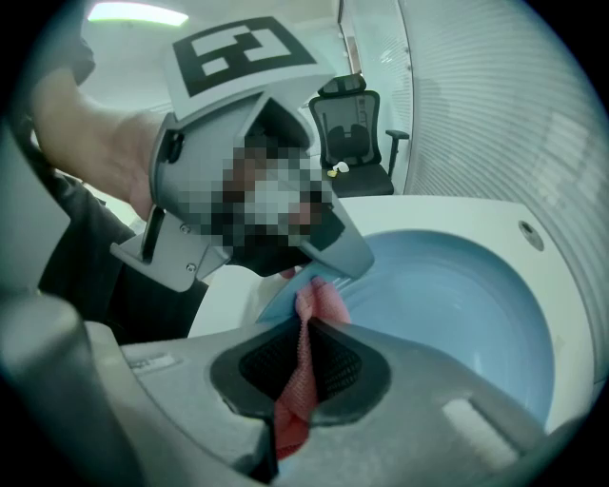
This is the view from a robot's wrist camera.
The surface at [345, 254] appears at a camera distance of 10.5 cm.
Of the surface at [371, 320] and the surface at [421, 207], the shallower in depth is the surface at [371, 320].
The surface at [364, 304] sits 11.3 cm from the camera.
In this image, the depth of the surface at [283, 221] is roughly 8.4 cm.
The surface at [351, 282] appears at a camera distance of 12.1 cm.
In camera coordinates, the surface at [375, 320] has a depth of 10.5 cm.
